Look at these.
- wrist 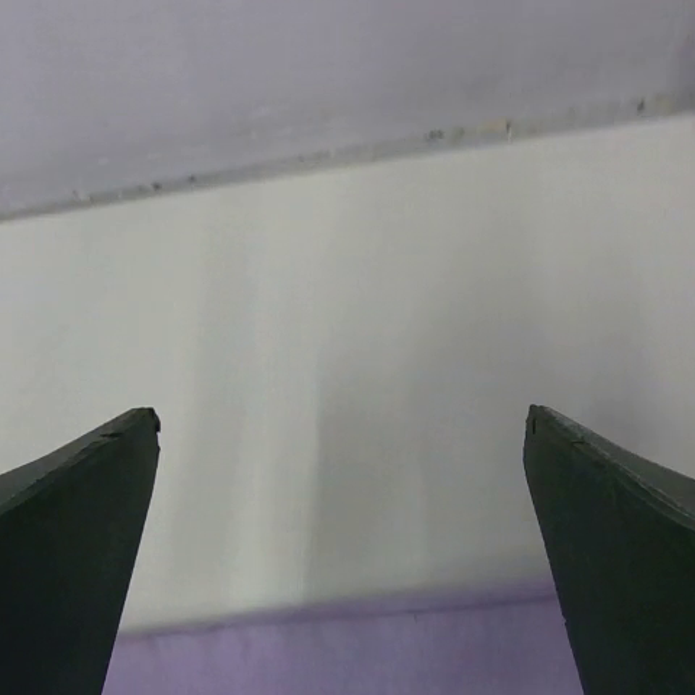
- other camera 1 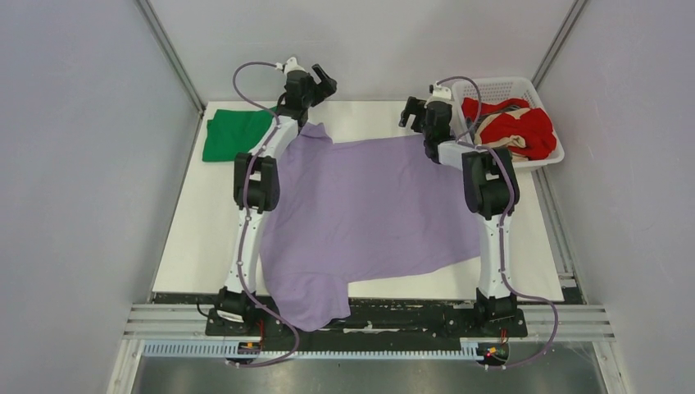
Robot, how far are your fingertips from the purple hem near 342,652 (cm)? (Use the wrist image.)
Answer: 7.7
